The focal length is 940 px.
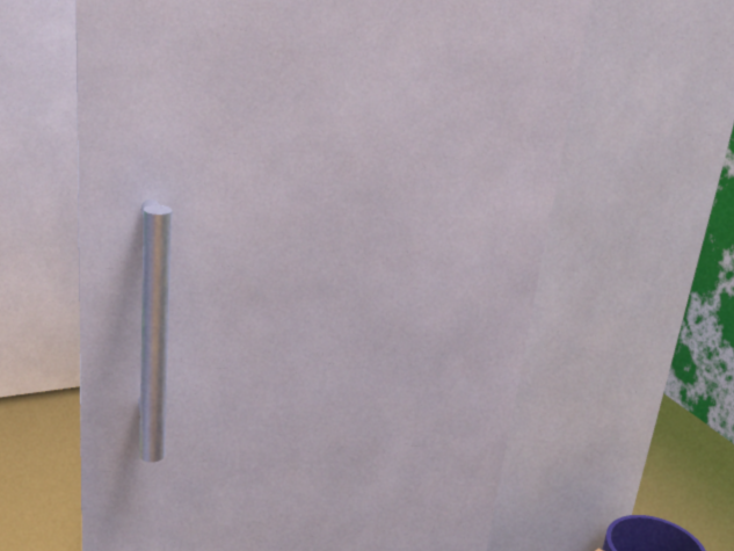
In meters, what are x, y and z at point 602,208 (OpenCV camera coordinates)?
(0.126, -0.036, 0.500)

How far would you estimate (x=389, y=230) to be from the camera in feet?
1.441

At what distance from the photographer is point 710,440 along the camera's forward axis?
0.918 m

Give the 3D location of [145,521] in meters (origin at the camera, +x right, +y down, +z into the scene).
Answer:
(-0.109, 0.121, 0.465)

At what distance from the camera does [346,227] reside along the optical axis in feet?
1.418

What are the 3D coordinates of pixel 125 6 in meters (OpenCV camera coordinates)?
(-0.093, -0.104, 0.367)

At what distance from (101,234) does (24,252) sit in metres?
0.447

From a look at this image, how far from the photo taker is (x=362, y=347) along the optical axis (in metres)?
0.461

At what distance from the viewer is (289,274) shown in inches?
17.07

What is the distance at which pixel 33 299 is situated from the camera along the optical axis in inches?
32.69

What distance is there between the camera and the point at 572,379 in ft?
1.791

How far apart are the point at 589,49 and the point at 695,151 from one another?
135 mm

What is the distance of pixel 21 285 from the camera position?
821 millimetres

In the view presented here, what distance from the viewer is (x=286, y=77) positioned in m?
0.396
